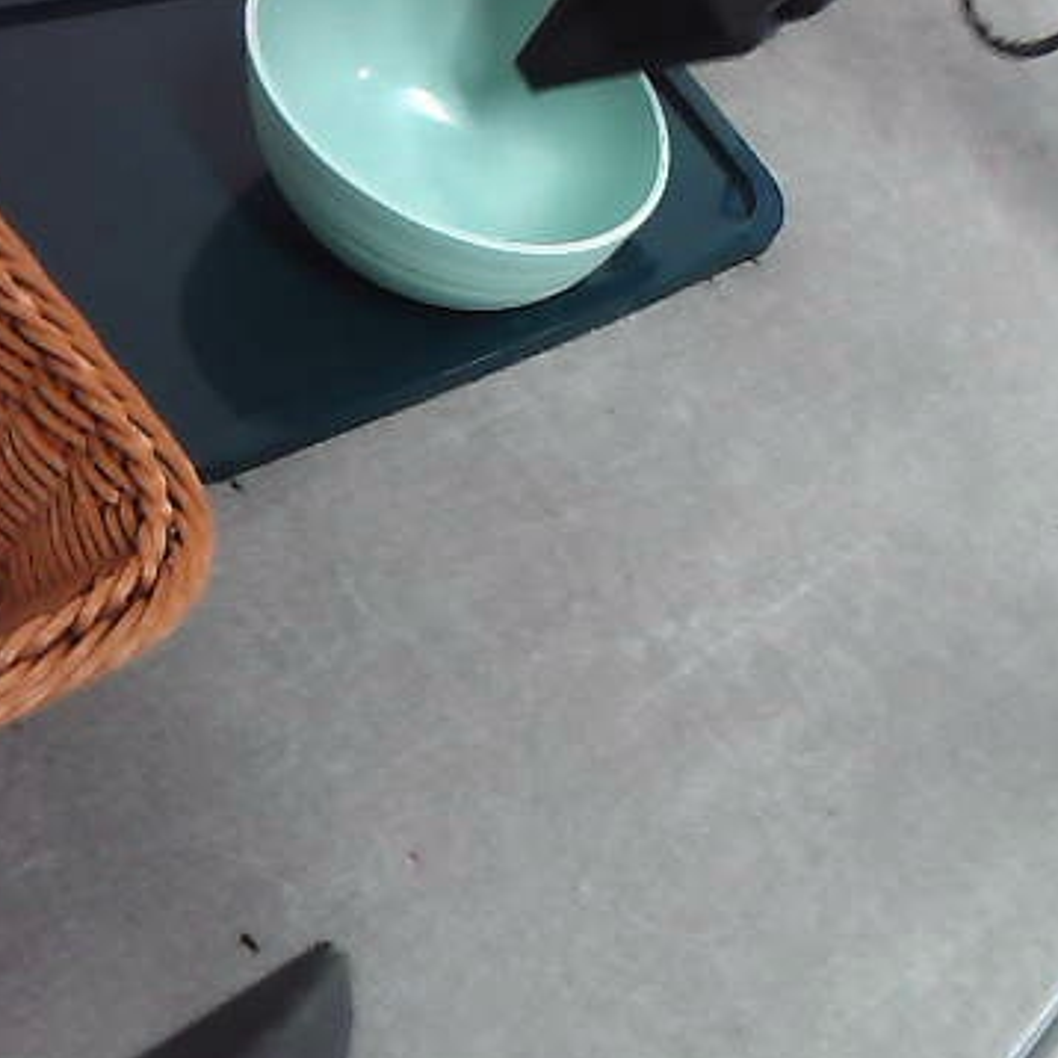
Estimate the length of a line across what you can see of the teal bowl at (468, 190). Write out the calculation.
Real size: about 12.1 cm
Edges: (255, 125), (663, 125)
Apparent size = 663 - 255 = 408 px
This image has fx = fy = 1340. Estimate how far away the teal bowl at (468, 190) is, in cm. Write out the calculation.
Depth = focal length * real size / apparent size = 1340 * 12.1 / 408 = 39.7 cm
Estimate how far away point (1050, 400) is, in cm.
53.3
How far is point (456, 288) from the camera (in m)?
0.379
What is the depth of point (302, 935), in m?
0.313
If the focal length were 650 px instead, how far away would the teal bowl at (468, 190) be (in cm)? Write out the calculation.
Depth = focal length * real size / apparent size = 650 * 12.1 / 408 = 19.3 cm
